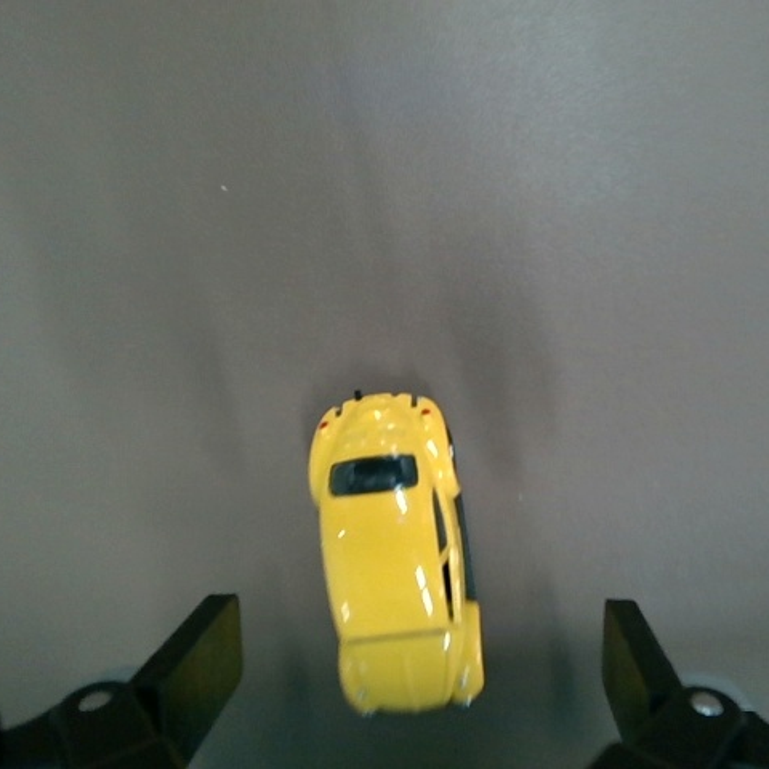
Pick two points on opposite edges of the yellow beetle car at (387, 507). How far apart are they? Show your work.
Physical size ~ 10.1 cm
Edge pixels: (370, 394), (420, 710)
Size in pixels = sqrt((420 - 370)**2 + (710 - 394)**2) = 320 px
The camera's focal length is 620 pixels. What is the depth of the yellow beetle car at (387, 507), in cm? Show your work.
Depth = focal length * physical size / size in pixels = 620 * 10.1 / 320 = 19.6 cm
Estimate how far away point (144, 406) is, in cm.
20.5
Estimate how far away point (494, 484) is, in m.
0.21
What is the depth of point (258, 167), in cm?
19.7
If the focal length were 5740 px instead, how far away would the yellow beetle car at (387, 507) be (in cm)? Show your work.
Depth = focal length * physical size / size in pixels = 5740 * 10.1 / 320 = 181.2 cm
